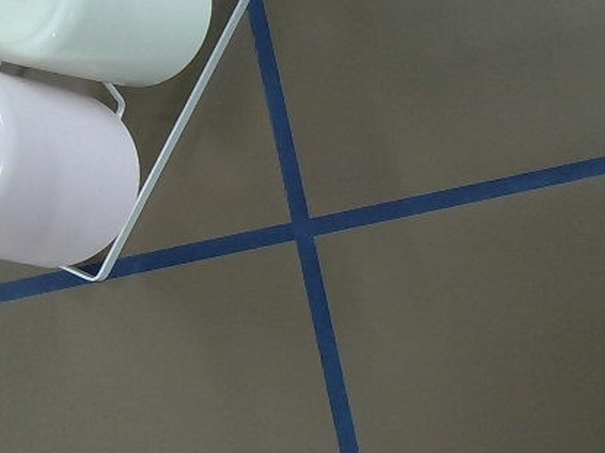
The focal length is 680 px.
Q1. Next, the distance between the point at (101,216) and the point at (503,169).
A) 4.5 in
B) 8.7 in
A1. B

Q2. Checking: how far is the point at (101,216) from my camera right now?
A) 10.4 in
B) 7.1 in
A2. A

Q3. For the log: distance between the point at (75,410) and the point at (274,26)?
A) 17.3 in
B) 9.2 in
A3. B

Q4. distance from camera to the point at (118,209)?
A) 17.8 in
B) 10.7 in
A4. B

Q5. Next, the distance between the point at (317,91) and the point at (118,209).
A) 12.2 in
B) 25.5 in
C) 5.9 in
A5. C

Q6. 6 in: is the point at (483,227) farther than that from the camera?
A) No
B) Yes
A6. B

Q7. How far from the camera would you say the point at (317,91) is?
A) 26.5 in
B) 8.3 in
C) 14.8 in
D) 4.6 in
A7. C

